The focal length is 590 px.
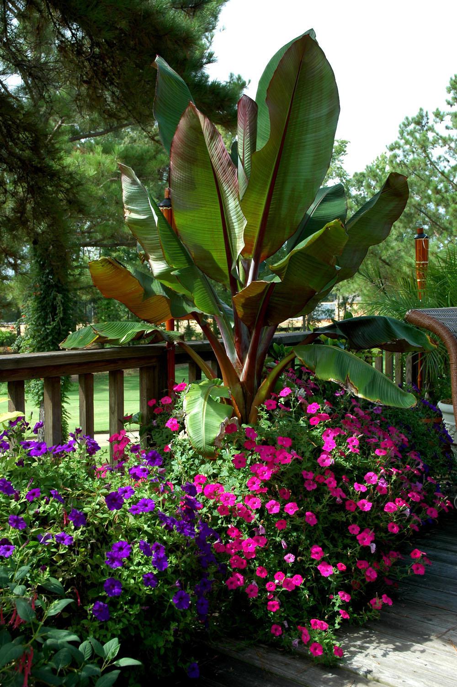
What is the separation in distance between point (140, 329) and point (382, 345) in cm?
135

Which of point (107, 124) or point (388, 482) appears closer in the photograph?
point (388, 482)

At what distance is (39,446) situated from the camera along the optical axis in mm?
2043

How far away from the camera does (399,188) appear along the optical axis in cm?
314

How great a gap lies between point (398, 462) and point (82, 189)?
537cm

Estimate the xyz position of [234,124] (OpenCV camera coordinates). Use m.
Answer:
(0.07, -2.35, 6.26)

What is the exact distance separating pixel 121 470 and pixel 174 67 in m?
4.50

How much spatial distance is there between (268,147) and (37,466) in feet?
5.46

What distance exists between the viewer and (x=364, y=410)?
332cm

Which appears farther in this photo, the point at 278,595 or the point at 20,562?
the point at 278,595

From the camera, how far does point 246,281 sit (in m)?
3.12

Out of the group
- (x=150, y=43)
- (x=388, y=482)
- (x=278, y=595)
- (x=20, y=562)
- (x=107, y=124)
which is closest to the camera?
(x=20, y=562)

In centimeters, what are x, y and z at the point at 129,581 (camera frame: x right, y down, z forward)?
(-29, 70, 171)

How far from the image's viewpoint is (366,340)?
3.19 meters

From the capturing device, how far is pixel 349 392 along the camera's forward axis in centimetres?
281

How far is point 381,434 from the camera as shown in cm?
277

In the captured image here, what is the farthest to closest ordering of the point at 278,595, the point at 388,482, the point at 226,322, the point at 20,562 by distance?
the point at 226,322 → the point at 388,482 → the point at 278,595 → the point at 20,562

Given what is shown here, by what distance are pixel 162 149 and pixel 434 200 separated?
7222mm

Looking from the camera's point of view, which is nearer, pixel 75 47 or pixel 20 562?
pixel 20 562

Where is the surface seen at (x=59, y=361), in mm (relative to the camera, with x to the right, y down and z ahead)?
(-762, 79, 2639)

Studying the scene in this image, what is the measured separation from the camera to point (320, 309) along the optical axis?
31922mm

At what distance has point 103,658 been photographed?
4.99 feet

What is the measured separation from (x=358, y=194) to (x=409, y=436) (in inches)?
992
